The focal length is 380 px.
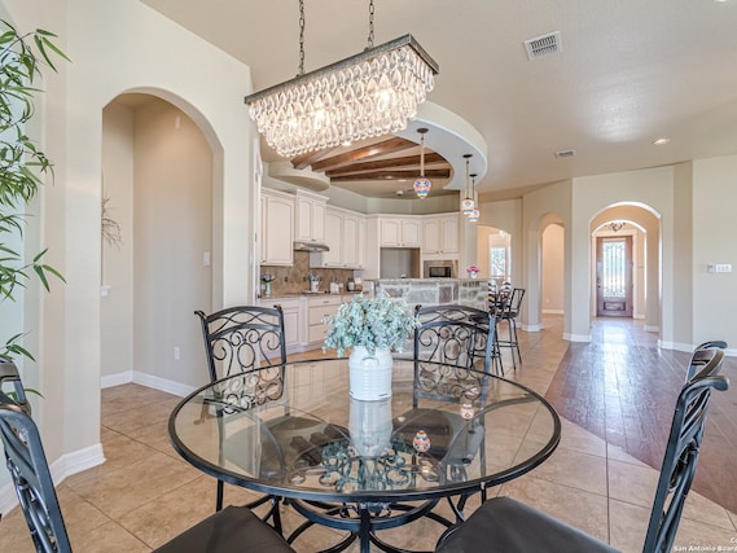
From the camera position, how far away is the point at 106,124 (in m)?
3.78

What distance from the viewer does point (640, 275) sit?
422 inches

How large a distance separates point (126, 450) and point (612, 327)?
9.78 metres

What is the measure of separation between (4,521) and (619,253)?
13207mm

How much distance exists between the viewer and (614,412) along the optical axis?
327 cm

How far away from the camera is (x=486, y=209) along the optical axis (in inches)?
354

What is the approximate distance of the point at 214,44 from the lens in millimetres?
2942

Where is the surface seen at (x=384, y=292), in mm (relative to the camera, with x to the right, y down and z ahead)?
(182, 182, 4425)

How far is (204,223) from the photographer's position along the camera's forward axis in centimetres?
341

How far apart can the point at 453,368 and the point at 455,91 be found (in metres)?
2.81

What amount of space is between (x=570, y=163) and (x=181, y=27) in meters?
5.65

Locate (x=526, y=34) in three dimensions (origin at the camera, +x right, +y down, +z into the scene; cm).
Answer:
(118, -181, 282)

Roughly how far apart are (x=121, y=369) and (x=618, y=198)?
7.81 m

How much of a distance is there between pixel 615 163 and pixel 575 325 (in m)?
2.85

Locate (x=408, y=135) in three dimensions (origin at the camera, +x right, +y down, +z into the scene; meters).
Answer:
(0.43, -1.52, 4.08)

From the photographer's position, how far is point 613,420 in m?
3.10

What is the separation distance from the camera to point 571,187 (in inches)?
273

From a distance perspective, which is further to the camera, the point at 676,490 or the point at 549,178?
the point at 549,178

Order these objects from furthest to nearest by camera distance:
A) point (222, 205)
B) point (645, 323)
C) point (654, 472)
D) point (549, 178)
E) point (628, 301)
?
point (628, 301) > point (645, 323) > point (549, 178) > point (222, 205) > point (654, 472)

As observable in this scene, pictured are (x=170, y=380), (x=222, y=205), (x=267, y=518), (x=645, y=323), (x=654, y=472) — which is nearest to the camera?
(x=267, y=518)

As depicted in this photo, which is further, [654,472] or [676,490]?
[654,472]

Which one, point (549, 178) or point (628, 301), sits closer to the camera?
point (549, 178)

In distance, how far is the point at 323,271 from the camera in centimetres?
702
